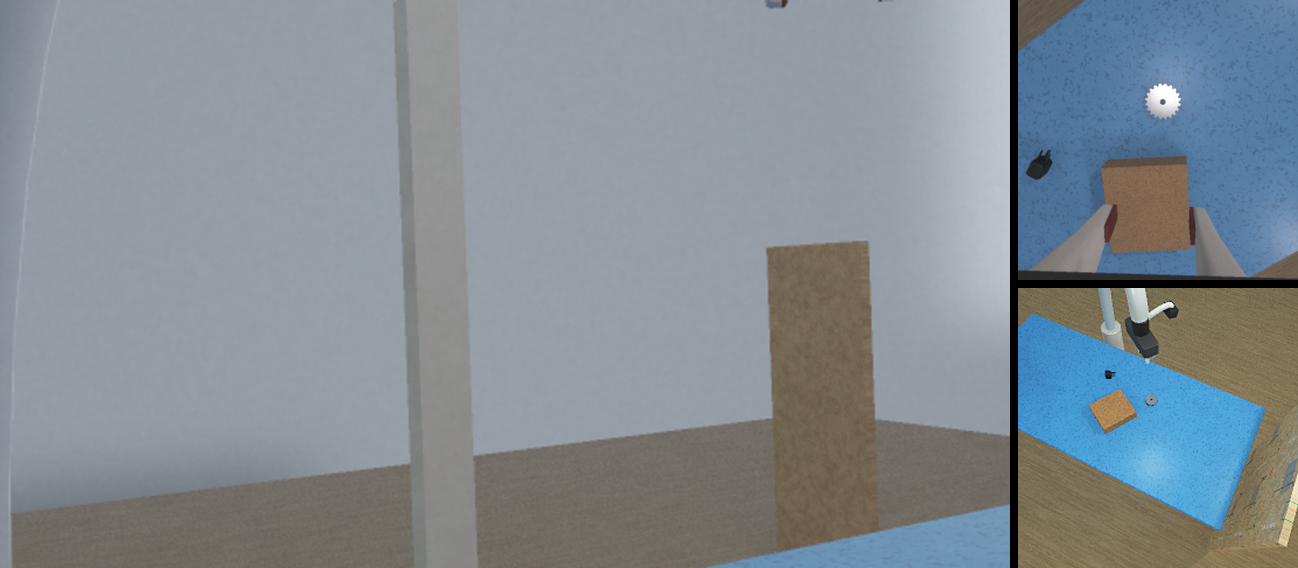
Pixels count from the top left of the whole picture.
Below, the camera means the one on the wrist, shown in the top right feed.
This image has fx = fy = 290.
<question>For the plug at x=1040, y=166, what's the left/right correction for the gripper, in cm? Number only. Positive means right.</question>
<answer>-18.7</answer>
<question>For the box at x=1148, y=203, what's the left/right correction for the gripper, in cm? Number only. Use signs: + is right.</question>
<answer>-3.0</answer>
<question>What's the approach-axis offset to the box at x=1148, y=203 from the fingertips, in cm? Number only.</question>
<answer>24.8</answer>
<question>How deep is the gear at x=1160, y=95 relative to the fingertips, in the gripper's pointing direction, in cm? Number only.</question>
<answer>28.5</answer>
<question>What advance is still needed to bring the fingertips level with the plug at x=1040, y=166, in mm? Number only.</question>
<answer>257</answer>
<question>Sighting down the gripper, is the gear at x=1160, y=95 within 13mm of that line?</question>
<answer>Nope</answer>
